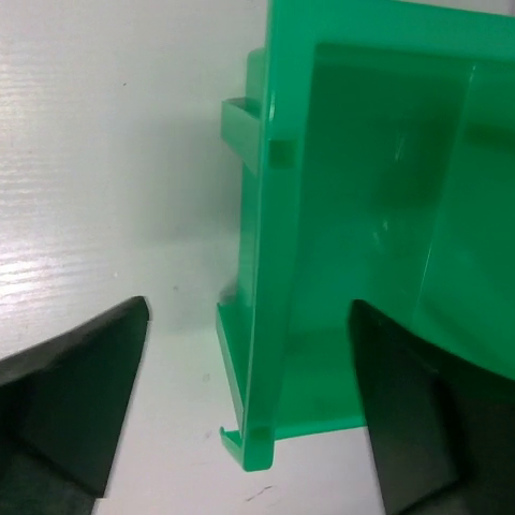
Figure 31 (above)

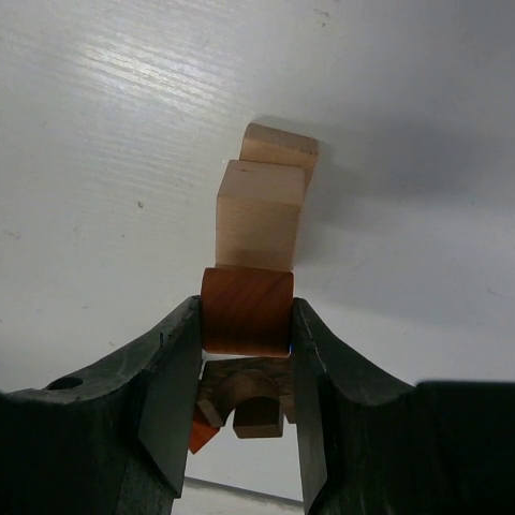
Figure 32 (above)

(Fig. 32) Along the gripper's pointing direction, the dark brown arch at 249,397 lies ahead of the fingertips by twenty-three millimetres.
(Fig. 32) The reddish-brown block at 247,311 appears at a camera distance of one hundred forty millimetres.
